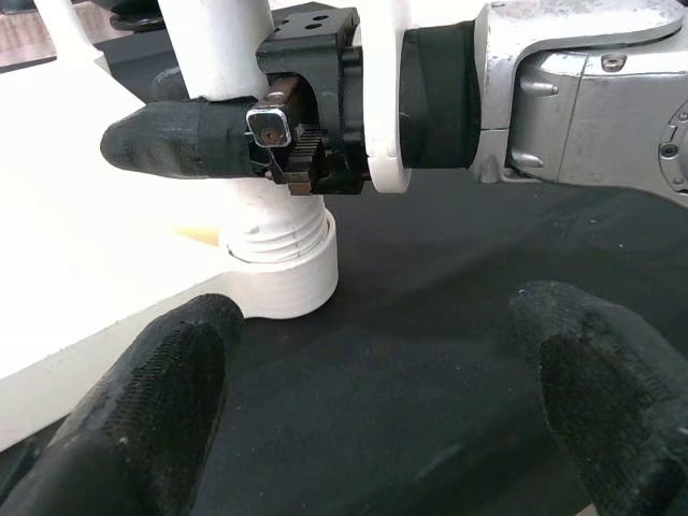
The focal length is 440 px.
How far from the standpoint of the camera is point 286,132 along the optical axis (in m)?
0.132

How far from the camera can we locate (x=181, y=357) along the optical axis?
74 mm

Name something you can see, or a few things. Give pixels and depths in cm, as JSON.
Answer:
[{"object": "threaded collar", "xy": [282, 231], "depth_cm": 22.0}]

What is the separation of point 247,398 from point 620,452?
0.185 metres

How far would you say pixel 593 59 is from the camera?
11.8cm

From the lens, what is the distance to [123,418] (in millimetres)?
61

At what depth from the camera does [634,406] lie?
2.52 inches

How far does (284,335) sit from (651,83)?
0.198m

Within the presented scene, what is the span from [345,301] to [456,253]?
3.25 inches

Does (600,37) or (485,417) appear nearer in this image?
(600,37)

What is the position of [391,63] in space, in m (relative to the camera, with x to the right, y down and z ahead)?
(0.013, -0.056, 0.128)

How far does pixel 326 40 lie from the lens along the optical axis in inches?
5.18

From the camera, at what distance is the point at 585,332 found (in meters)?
0.074

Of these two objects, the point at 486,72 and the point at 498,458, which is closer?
the point at 486,72

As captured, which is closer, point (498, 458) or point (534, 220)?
point (498, 458)

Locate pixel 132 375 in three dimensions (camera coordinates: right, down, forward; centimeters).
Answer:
(-3.3, 1.9, 6.8)

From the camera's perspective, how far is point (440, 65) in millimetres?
133

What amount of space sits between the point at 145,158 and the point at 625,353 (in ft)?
0.514
